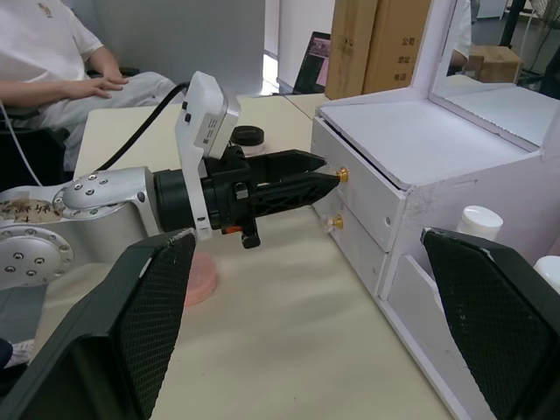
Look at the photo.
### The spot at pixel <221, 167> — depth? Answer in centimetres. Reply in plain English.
From the lens, the spot at pixel <221, 167> is about 24.0 centimetres away.

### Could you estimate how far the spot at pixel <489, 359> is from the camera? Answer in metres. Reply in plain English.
The spot at pixel <489, 359> sits 0.073 metres from the camera.

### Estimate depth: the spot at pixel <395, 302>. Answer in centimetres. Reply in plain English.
The spot at pixel <395, 302> lies at roughly 26.6 centimetres from the camera.

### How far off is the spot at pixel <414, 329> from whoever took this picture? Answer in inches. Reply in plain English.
From the lens, the spot at pixel <414, 329> is about 9.7 inches away.

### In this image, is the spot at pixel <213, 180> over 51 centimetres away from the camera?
no

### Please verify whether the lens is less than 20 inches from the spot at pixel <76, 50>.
no

